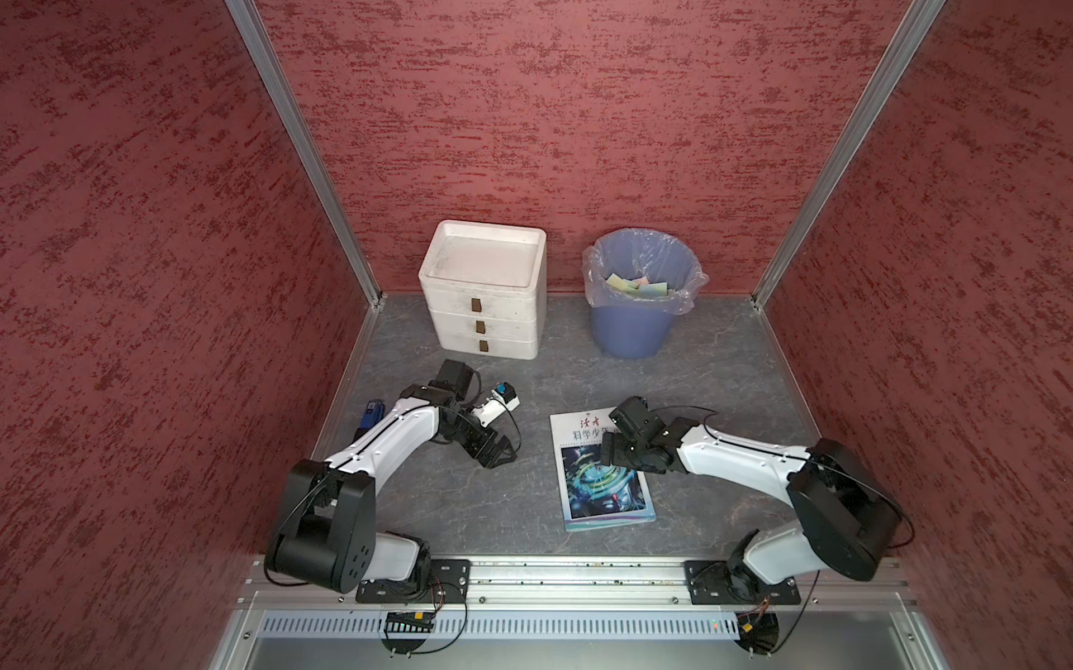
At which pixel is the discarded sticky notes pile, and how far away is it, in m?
(639, 285), 1.066 m
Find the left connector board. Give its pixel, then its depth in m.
(395, 622), 0.735 m
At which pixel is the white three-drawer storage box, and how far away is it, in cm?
(484, 283), 91.6 cm
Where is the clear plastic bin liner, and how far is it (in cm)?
(631, 267), 106.3 cm
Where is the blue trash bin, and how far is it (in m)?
(631, 327), 0.983 m
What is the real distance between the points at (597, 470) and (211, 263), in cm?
81.3
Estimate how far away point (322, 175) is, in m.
0.944
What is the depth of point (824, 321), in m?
0.994
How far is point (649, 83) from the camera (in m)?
0.807
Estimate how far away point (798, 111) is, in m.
0.858
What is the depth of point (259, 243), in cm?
77.9
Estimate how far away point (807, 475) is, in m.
0.458
